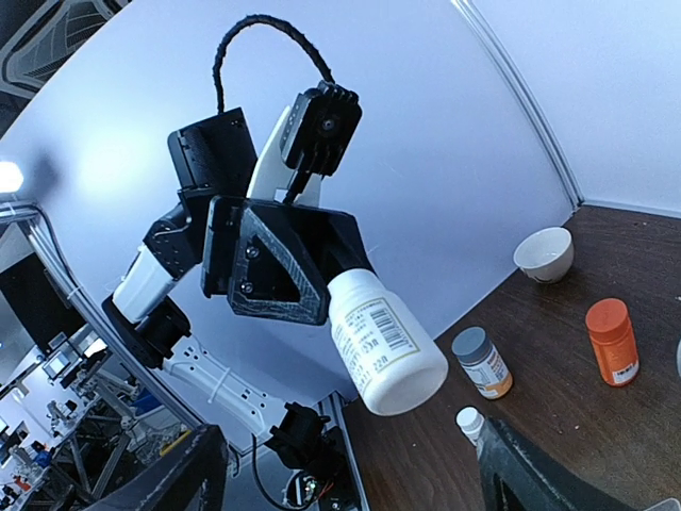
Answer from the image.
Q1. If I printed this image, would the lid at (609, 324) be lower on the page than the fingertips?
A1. no

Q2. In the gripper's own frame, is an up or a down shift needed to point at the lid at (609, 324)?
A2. down

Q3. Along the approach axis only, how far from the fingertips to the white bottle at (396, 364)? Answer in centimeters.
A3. 2.7

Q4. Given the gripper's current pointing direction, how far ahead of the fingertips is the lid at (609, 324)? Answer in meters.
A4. 0.195

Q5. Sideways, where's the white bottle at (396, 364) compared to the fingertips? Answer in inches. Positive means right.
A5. 0.6

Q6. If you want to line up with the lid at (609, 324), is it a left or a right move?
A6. right

